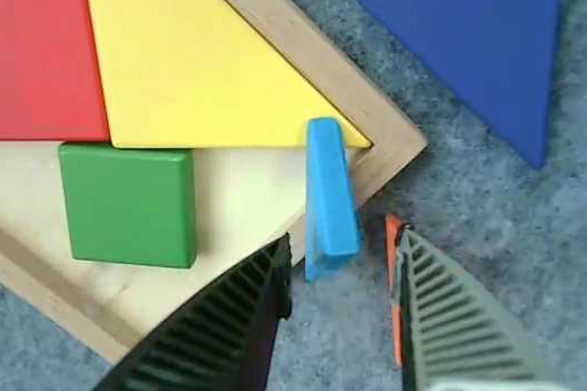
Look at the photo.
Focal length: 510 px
Compute the norm of the vector from the red triangle at <17, 33> to the green square at <131, 202>.
=> about 5.1 cm
Work out how far the yellow triangle at <187, 43> is from the square wooden tray at <398, 143>.
=> about 5.9 cm
Please report the distance between the lens and the dark blue triangle at <484, 43>.
=> about 12.0 cm
Set the gripper width for the green square at <131, 202>: how wide is it?
=> about 3.7 cm
